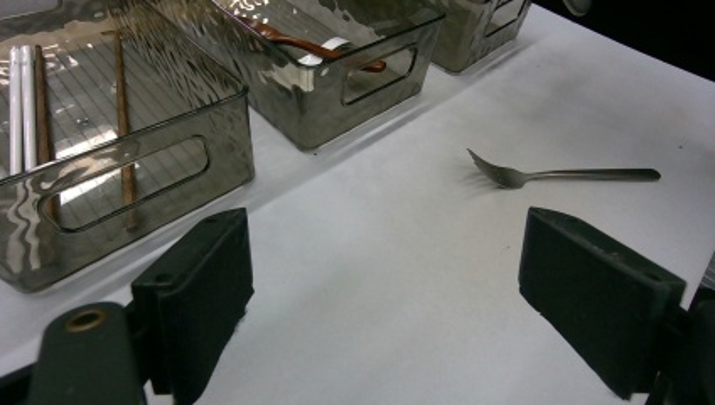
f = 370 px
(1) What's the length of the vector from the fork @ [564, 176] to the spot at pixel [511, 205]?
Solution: 6.5 centimeters
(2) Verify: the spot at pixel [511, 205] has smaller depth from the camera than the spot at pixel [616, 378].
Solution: no
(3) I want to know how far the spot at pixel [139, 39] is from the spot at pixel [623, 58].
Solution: Straight line: 56.0 centimeters.
